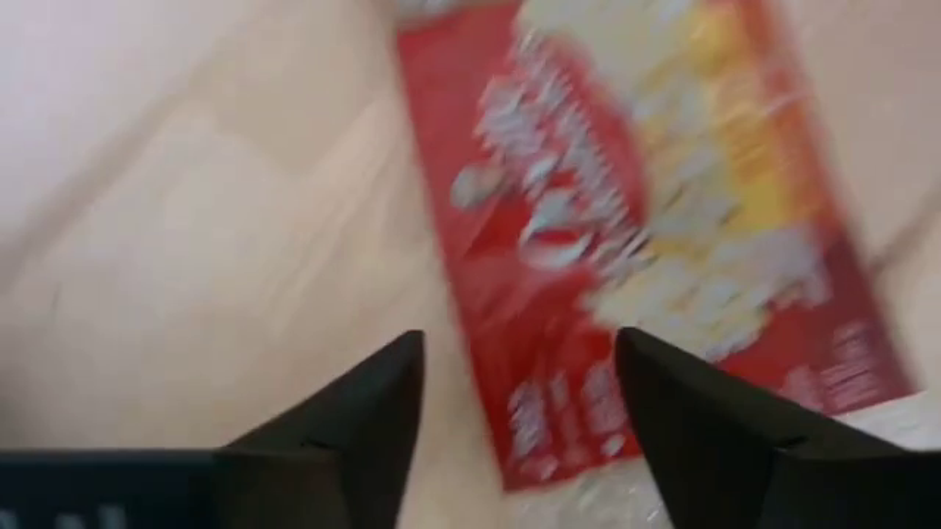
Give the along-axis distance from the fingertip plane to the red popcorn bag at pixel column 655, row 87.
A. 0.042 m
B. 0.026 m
A
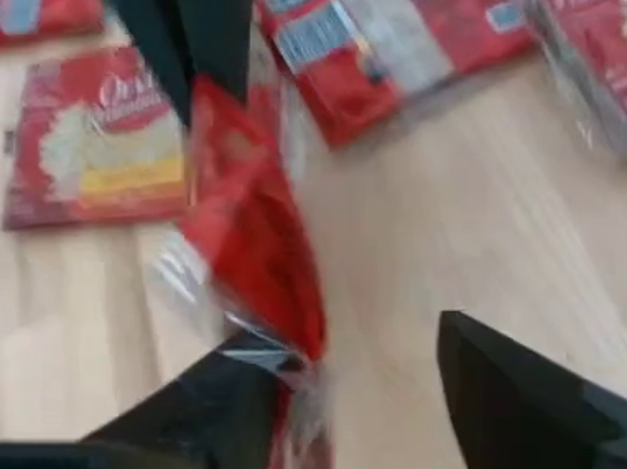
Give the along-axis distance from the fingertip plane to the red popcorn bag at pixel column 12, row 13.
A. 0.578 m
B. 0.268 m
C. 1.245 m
B
